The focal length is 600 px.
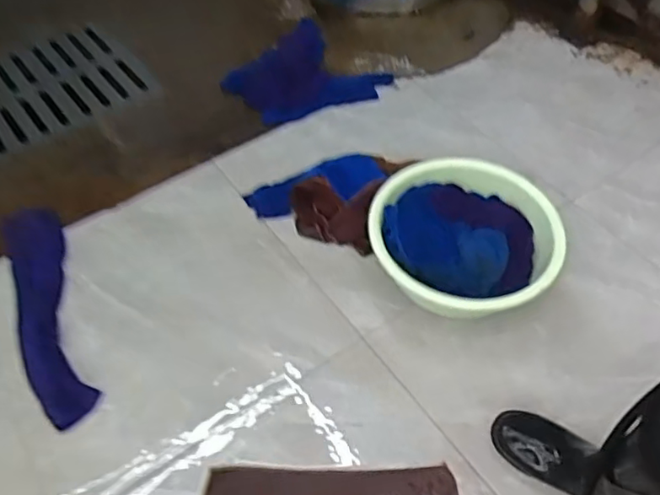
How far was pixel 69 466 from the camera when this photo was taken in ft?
3.287

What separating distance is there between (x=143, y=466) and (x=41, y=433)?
0.189 metres

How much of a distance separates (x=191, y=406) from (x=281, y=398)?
171 millimetres

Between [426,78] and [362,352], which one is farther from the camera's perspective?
[426,78]

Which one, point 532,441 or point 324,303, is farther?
point 324,303

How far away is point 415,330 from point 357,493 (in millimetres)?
317

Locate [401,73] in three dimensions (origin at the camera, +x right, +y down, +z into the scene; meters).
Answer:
(0.191, -0.463, 1.590)

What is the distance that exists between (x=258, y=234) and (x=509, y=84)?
805mm

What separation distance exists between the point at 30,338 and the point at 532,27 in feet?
4.892

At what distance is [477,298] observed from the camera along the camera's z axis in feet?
3.374

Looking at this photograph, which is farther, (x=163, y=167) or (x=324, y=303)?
(x=163, y=167)

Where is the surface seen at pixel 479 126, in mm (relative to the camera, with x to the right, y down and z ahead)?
(378, -307, 1513)

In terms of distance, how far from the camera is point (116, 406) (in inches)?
42.12

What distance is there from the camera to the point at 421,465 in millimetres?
994

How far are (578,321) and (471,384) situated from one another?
9.95 inches

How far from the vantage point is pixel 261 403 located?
1.045 m

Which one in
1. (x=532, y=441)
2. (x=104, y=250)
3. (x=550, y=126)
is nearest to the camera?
(x=532, y=441)

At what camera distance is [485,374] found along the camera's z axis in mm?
1085

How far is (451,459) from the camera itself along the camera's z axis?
997 mm

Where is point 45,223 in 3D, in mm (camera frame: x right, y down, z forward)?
(-610, -52, 1275)

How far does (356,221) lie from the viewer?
1.270 meters

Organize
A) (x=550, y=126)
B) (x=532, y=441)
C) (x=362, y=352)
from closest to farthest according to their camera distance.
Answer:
(x=532, y=441), (x=362, y=352), (x=550, y=126)

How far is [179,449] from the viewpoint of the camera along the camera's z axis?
39.51 inches
